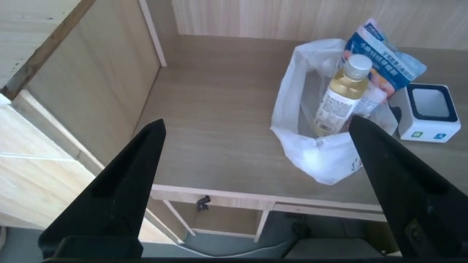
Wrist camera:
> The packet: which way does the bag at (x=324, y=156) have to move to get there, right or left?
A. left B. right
B
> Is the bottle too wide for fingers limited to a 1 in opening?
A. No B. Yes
B
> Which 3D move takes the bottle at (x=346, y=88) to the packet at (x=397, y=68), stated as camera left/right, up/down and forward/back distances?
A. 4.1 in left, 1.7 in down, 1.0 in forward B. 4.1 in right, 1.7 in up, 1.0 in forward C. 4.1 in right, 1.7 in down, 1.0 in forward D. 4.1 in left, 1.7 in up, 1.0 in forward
B
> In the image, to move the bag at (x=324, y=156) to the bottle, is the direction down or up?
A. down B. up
B
